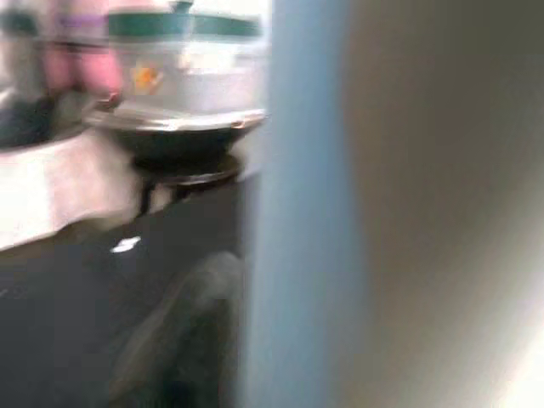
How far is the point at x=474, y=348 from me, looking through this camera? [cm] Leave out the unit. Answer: 7.3
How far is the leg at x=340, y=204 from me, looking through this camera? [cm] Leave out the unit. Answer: 8.2
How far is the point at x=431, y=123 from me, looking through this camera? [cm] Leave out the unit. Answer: 6.6
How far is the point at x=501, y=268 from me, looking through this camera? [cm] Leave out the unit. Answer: 7.0
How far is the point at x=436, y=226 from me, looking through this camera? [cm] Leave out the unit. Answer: 7.2
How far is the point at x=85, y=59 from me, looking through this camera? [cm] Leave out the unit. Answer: 84.9
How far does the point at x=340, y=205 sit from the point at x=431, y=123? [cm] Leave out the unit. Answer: 2.7
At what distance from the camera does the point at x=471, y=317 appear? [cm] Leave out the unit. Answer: 7.2
